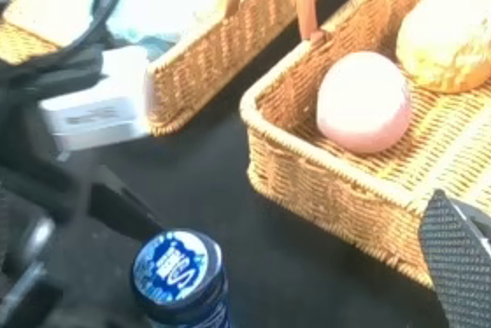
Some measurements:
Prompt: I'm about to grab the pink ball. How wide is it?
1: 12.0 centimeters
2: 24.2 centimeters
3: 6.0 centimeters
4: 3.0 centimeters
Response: 3

